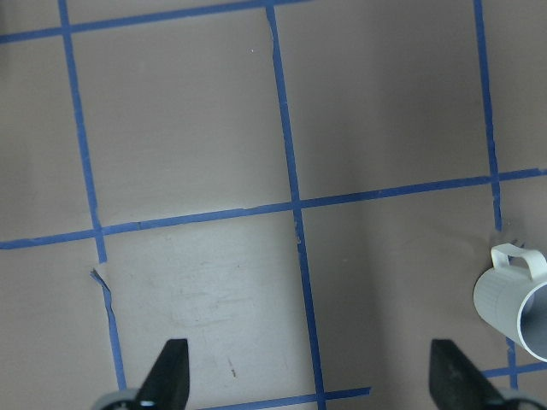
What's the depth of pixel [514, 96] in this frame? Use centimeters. about 47.1 cm
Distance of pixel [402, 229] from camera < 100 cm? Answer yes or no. yes
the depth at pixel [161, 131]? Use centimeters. about 47.0 cm
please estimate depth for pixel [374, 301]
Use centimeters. about 48.3 cm
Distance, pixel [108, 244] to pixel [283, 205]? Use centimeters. about 21.6 cm
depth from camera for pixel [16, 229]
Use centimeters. about 47.4 cm
